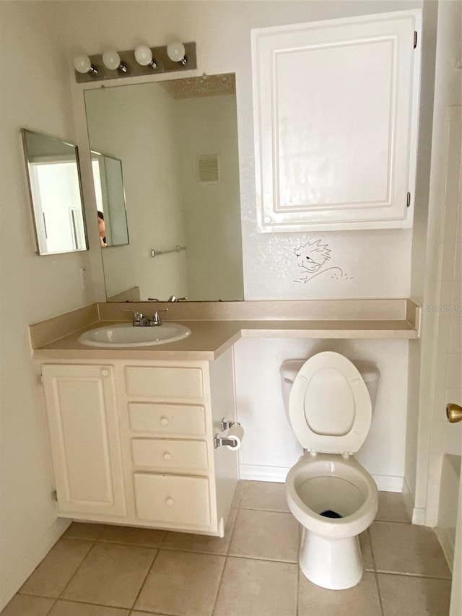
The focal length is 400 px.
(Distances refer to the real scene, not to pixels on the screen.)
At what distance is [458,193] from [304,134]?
1.98 ft

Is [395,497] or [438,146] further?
[395,497]

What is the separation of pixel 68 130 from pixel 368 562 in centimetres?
229

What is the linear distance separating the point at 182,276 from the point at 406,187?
1.05 m

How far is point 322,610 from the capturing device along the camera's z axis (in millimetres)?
1383

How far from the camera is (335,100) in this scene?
1438mm

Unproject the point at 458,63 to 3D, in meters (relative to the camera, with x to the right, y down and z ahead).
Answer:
(0.78, -0.83, 1.36)

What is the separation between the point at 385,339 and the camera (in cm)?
182

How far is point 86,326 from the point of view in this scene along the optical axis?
6.48ft

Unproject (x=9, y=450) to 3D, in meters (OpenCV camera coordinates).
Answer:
(-0.82, 0.53, 1.48)

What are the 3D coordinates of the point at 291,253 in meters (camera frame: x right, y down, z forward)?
(0.29, -0.26, 1.86)

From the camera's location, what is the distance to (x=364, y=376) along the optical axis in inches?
68.4

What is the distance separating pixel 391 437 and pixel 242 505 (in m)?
0.80

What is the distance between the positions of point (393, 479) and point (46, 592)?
1.59 m

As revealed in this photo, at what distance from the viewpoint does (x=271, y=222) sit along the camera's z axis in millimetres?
1583

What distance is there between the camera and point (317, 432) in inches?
67.1

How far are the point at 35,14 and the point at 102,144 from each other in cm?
54

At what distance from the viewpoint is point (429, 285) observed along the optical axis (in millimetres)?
1564

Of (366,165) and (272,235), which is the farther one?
(272,235)

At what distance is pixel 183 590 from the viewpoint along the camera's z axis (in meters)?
1.49

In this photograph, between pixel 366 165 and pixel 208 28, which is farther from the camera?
pixel 208 28
